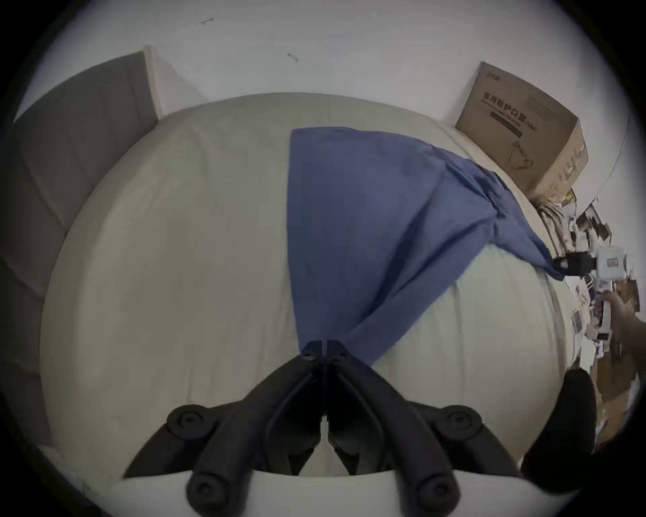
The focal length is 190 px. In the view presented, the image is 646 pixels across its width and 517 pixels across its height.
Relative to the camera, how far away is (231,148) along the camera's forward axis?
0.335 meters

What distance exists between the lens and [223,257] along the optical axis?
20.5 centimetres

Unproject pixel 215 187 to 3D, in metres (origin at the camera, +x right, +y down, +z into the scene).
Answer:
(-0.174, -0.116, 0.265)

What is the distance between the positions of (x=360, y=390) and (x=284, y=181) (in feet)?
0.943

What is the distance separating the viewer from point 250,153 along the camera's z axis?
1.055ft

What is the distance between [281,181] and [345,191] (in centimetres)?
10.0

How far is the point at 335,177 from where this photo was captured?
0.919 ft

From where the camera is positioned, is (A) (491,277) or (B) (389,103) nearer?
(A) (491,277)

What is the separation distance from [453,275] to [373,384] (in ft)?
0.726

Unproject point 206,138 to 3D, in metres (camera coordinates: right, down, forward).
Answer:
(-0.299, -0.309, 0.364)

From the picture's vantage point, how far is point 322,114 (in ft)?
1.522

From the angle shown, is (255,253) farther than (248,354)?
Yes

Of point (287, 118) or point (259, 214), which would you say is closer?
point (259, 214)

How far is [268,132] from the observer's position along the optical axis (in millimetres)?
376

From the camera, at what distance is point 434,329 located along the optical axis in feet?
0.628

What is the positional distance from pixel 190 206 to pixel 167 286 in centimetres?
13.2

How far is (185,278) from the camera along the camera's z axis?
0.186 m

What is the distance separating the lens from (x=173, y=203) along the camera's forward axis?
244mm

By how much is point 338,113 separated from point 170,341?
669 millimetres

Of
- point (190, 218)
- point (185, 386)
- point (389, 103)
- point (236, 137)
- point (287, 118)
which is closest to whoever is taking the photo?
point (185, 386)

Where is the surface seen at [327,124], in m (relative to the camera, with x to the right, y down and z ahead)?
(0.011, -0.358, 0.424)

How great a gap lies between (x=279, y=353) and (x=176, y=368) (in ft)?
0.376

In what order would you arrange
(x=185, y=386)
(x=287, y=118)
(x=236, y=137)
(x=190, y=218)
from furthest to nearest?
(x=287, y=118) > (x=236, y=137) > (x=190, y=218) > (x=185, y=386)
